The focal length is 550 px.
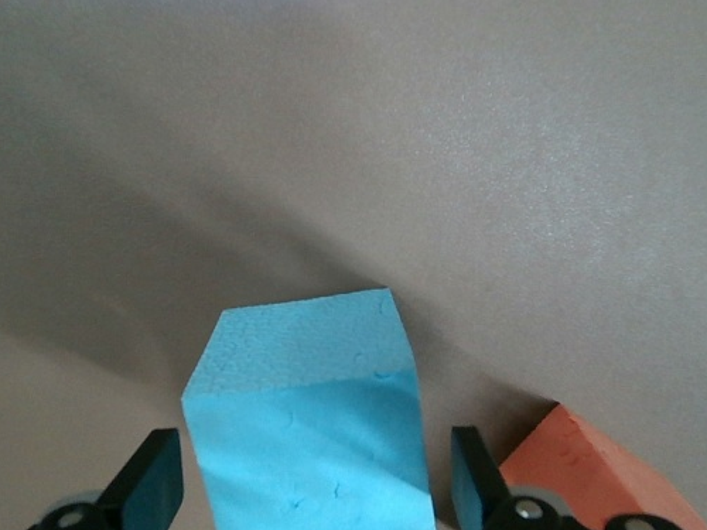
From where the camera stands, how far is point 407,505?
14.5 centimetres

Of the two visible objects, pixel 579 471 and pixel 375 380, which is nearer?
pixel 375 380

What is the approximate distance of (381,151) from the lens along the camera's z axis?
17.4cm

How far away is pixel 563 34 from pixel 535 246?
68 mm

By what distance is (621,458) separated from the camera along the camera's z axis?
0.194m

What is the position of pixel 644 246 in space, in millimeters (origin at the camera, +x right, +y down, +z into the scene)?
(100, -6, 188)

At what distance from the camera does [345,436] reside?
0.139m

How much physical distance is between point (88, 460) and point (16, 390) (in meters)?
0.037

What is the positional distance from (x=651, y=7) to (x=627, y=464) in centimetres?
15.0

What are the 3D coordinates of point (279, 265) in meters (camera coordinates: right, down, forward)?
(-0.025, 0.000, 0.185)

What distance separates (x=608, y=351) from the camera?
0.199 meters

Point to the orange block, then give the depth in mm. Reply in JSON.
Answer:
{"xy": [620, 481], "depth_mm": 165}

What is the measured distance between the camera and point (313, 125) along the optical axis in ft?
0.561

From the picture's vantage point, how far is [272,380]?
13.7cm

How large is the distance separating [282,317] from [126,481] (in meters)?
0.067

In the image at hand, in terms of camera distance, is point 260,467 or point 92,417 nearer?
point 260,467

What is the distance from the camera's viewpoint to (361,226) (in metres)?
0.182

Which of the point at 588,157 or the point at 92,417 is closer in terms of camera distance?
the point at 588,157
